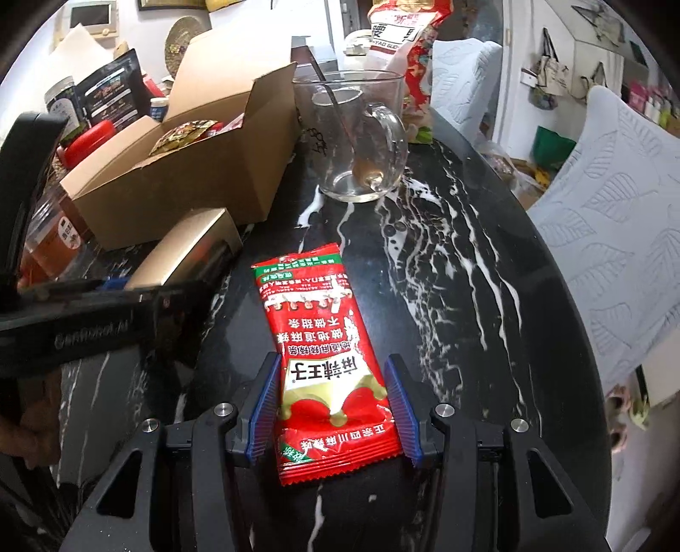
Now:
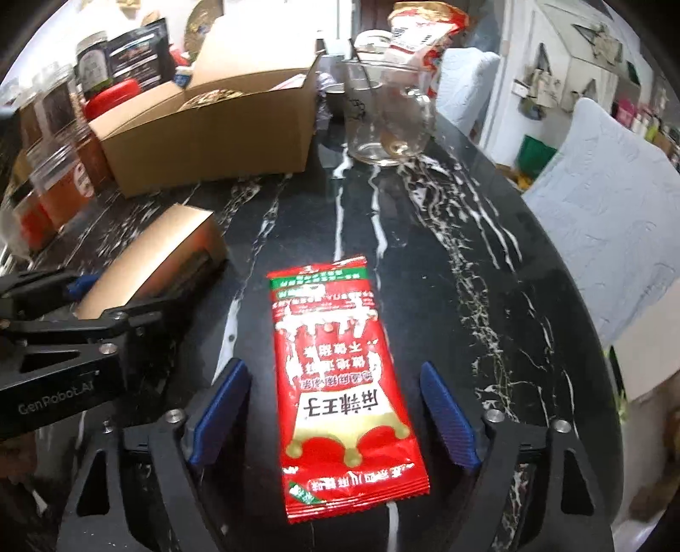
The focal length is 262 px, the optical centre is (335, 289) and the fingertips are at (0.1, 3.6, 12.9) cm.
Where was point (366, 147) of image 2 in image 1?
[342, 177]
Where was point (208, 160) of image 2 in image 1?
[176, 212]
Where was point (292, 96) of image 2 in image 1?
[236, 137]
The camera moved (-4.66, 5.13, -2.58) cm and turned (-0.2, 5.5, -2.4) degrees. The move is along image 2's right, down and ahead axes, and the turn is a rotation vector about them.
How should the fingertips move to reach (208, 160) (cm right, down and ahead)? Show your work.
In image 1: (176, 212)
Lens distortion: too large to triangulate
Estimated depth ~ 21.3 cm
Right of the camera ~ -12.4 cm
Down from the camera ~ -12.7 cm
From the fingertips = (right, down, depth) - fingertips = (-12.4, -12.7, 21.3) - (0.1, 3.6, 12.9) = (-12.5, -16.3, 8.4) cm
Between the fingers? no
